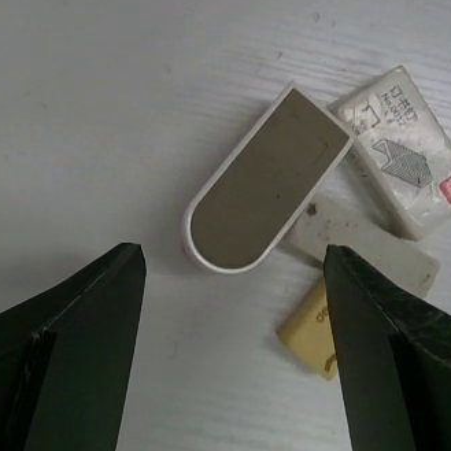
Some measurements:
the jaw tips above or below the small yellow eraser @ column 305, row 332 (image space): above
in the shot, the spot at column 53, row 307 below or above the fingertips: below
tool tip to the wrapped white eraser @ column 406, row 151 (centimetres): 7
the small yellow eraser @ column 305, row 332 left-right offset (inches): right by 1
